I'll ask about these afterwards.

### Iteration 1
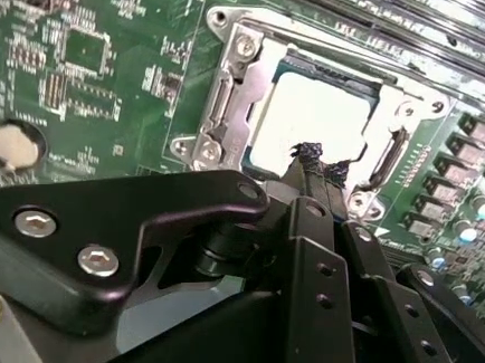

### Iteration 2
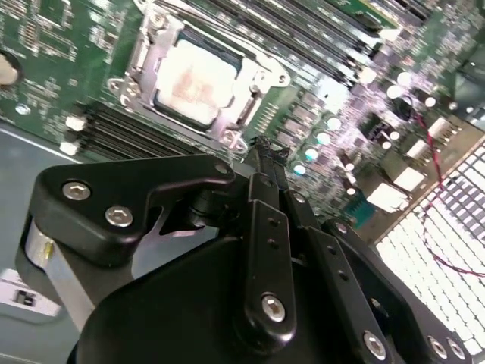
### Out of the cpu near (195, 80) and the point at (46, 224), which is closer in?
the point at (46, 224)

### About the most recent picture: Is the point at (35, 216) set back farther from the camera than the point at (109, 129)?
no

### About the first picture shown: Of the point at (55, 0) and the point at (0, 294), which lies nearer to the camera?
the point at (0, 294)

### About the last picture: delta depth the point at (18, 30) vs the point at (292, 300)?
about 114 millimetres

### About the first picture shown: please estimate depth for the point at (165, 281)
about 101 millimetres

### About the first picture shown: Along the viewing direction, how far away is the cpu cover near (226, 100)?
about 178 millimetres

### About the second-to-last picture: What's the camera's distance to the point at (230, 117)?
about 181 millimetres

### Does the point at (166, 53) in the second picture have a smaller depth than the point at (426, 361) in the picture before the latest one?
no

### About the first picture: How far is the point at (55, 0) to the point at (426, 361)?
about 162 millimetres

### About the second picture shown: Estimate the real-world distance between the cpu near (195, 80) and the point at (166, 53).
about 22 millimetres

